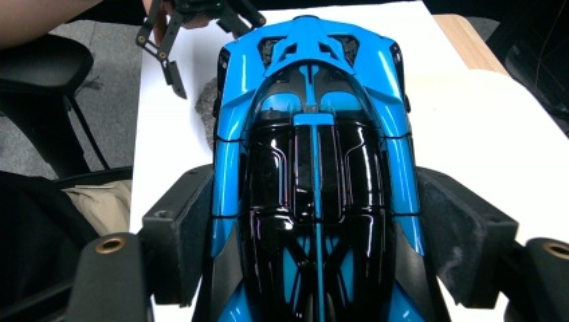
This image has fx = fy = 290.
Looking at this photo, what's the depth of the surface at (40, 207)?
36.4 cm.
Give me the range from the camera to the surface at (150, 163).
34.6 cm.
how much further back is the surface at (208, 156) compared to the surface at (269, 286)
28.1 cm.
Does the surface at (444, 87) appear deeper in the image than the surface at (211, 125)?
Yes.
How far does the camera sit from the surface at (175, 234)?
6.5 cm.
